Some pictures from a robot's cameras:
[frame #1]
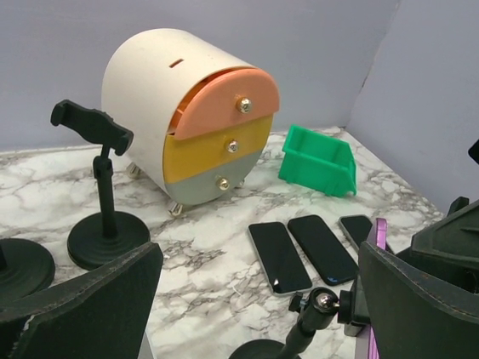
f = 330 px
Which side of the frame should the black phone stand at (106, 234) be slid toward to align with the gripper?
right
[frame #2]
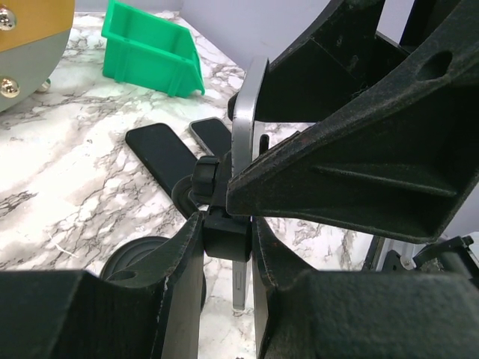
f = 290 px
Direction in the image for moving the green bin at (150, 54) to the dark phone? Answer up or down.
down
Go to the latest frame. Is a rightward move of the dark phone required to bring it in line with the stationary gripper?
yes
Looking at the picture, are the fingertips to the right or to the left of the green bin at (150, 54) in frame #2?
right
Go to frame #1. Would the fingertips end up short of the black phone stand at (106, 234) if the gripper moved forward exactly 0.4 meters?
no
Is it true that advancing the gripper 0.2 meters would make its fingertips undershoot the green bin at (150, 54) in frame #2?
yes
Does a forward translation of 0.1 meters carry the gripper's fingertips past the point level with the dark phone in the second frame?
no
